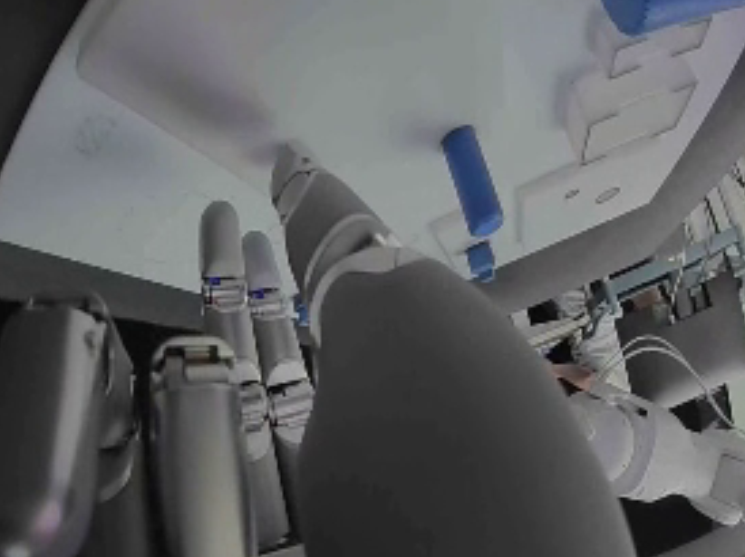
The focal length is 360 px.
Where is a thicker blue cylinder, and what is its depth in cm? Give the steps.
Position in the image: (463, 150)
Opposite edges: (456, 128), (489, 234)
Span in pixels = √((489 − 456)² + (234 − 128)²) = 111 px
Physical span ≈ 4.4 cm
Distance from the camera = focal length × physical span ÷ span in pixels = 360 × 4.4 ÷ 111 = 14.3 cm
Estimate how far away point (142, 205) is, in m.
0.154
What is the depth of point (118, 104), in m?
0.106
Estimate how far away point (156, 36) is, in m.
0.086
